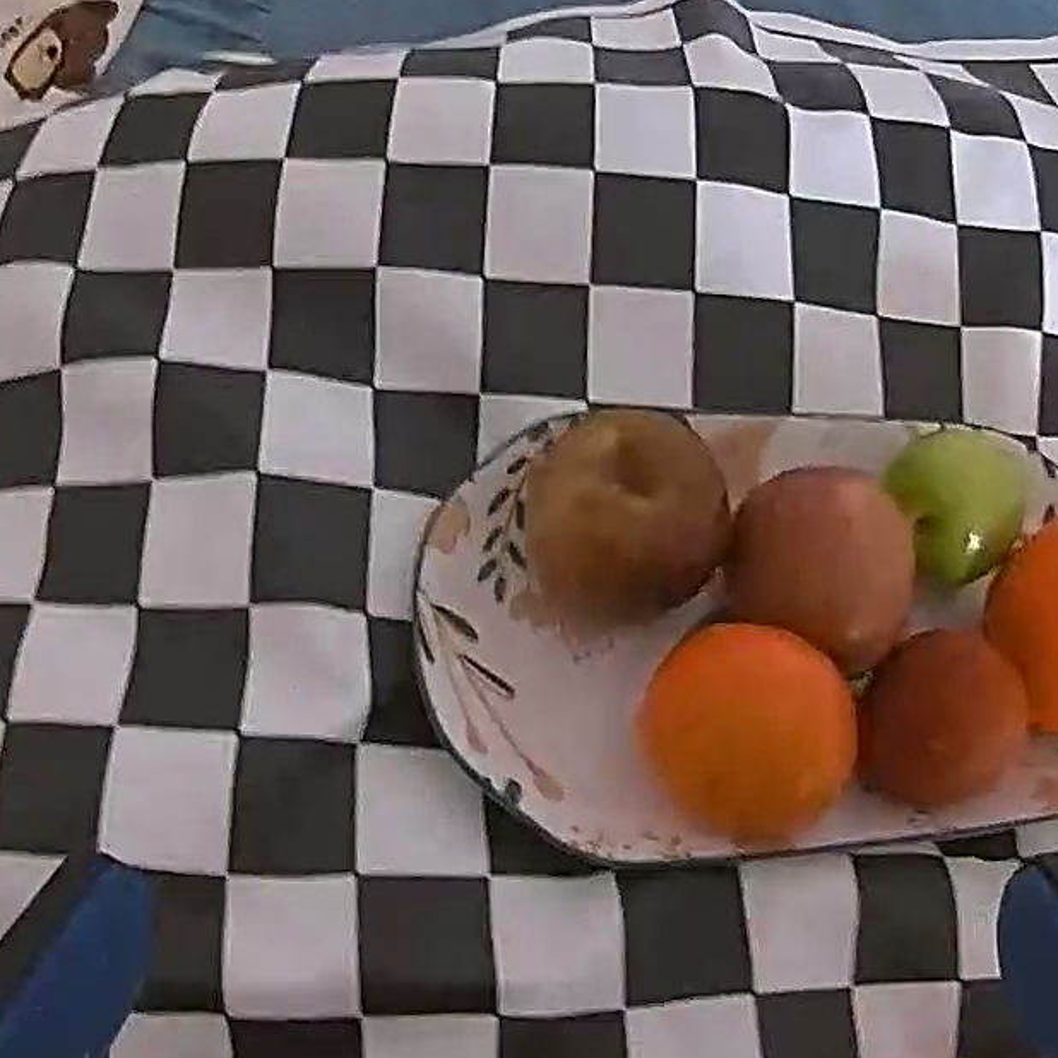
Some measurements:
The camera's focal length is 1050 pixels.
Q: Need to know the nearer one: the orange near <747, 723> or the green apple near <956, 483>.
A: The orange is closer to the camera.
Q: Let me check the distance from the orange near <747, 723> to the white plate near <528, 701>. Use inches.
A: About 3.0 inches.
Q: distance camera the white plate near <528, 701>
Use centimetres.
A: I'd estimate 32.9 centimetres.
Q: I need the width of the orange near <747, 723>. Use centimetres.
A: Maybe 6.5 centimetres.
